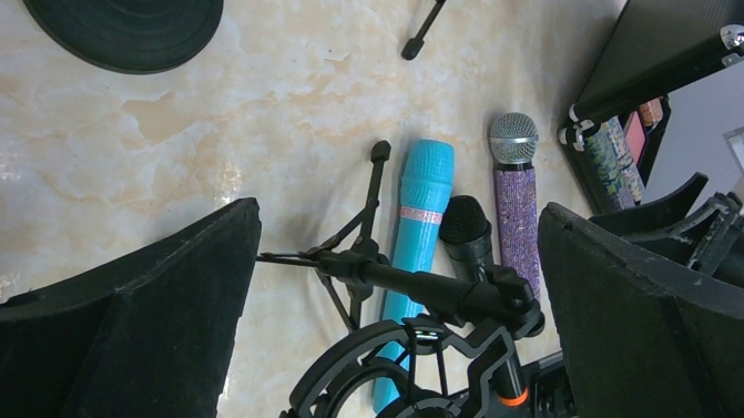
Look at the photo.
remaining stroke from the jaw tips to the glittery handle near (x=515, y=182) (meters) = 0.219
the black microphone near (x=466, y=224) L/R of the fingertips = right
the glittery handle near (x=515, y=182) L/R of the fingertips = right
